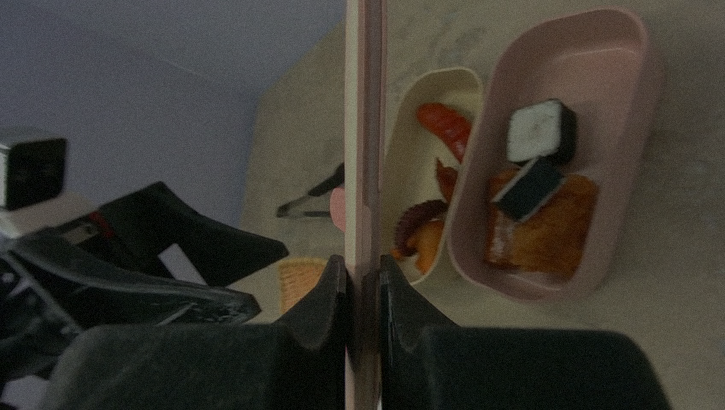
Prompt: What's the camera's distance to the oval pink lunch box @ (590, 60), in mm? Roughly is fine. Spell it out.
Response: Two hundred sixty-six millimetres

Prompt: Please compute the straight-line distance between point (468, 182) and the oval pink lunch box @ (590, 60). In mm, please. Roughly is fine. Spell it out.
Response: One hundred twenty-three millimetres

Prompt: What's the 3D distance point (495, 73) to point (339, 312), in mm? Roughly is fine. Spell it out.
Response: Two hundred forty-nine millimetres

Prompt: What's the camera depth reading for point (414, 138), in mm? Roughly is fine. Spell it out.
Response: Three hundred eighty-two millimetres

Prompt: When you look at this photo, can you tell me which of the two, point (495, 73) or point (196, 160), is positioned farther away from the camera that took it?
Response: Point (196, 160)

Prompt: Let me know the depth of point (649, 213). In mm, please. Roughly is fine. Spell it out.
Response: Two hundred twenty millimetres

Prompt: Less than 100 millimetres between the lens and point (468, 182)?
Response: No

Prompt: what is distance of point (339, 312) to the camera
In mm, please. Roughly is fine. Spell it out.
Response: Ninety-one millimetres

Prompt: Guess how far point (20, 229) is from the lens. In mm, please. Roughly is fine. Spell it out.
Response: Two hundred nine millimetres

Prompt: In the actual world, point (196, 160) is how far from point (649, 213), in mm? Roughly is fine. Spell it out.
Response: Seven hundred sixty-nine millimetres

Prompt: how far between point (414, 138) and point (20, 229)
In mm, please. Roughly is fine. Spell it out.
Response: Three hundred twelve millimetres

